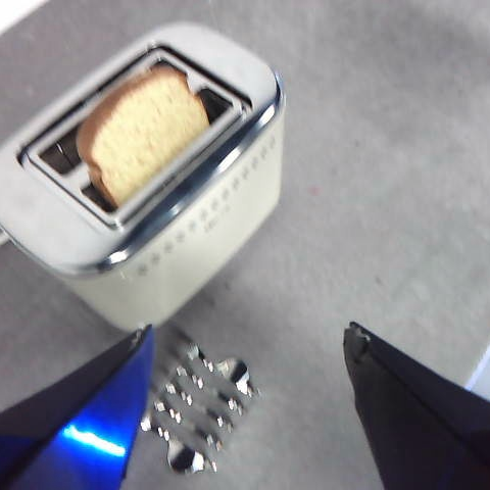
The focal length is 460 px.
(1) Compute the depth of the toaster in camera coordinates. Use cm.
Solution: 35.3 cm or so.
(2) Compute the depth of the bread in camera coordinates. Use cm.
Solution: About 35.2 cm.
(3) Need to know how long the bread is before moving on. Use cm.
Solution: Around 10.2 cm long.
(4) How wide must the gripper open to fit around the bread? Use cm.
Solution: I'd say 6.9 cm.
